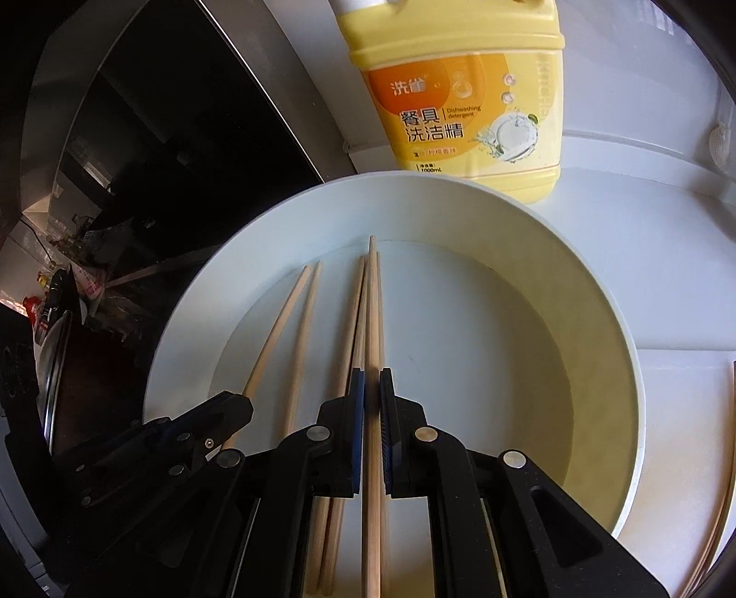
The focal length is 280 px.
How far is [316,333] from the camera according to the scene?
19.1cm

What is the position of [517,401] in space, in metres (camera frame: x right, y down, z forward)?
(0.078, 0.047, 0.131)

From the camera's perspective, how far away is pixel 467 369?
0.148 meters

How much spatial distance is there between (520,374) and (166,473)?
174 mm

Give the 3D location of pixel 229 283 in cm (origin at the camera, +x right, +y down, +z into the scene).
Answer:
(-11.1, -2.4, 20.4)

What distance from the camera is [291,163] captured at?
20.6 cm

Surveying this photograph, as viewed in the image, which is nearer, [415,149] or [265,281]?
[415,149]

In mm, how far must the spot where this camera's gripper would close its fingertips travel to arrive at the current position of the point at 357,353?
42

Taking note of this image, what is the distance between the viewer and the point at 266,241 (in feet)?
0.650

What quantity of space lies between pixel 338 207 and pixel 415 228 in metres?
0.054

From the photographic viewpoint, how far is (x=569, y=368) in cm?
12.3

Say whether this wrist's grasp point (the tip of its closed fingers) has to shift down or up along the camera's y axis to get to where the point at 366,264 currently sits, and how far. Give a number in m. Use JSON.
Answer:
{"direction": "up", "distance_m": 0.071}

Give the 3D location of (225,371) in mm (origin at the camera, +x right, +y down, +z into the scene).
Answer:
(-118, 47, 208)

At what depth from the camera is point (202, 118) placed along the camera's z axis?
15.8cm

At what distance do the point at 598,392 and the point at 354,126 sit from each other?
0.295m

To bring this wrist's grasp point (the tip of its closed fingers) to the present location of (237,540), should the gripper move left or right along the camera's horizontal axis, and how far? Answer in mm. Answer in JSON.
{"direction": "left", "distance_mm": 32}

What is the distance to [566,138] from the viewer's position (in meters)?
0.182

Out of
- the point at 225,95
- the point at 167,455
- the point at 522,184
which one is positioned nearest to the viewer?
the point at 167,455

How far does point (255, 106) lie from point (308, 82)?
0.248ft

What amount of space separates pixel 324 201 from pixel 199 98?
0.459 feet

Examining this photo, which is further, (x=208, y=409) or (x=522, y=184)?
(x=522, y=184)

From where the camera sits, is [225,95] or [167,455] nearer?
[167,455]

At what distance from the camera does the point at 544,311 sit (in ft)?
0.452

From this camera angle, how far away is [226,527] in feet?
0.148

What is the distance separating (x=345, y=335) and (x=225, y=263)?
0.108 metres

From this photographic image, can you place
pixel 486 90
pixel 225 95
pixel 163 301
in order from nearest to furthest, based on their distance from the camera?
pixel 486 90, pixel 225 95, pixel 163 301

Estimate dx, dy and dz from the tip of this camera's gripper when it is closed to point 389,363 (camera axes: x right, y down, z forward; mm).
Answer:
(10, -7, 36)
